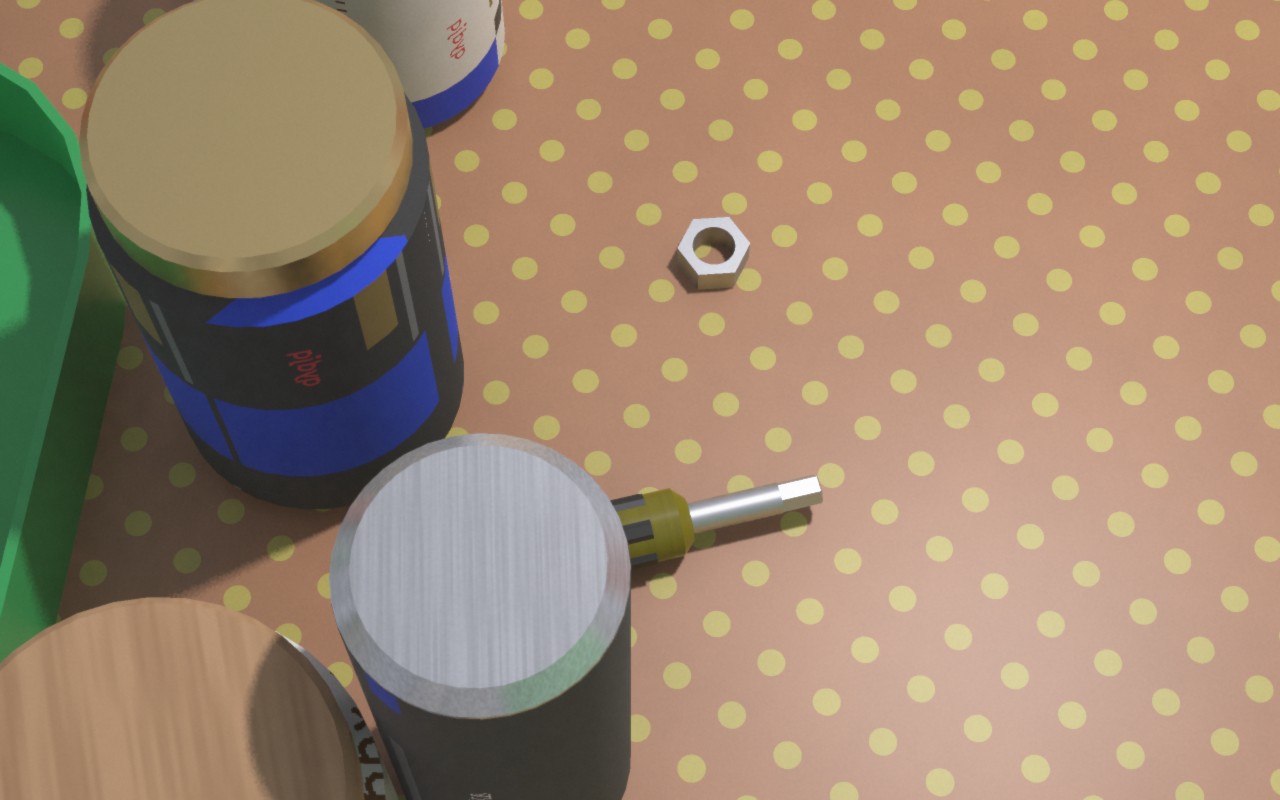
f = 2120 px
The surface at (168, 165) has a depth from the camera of 16.3 in.
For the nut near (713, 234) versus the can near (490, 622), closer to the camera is the can.
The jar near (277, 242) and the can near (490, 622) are 3.6 in apart.
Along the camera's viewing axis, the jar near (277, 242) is 16.0 in out.
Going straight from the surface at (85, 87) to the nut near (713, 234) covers 6.8 in.
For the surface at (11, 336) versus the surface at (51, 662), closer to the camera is the surface at (51, 662).
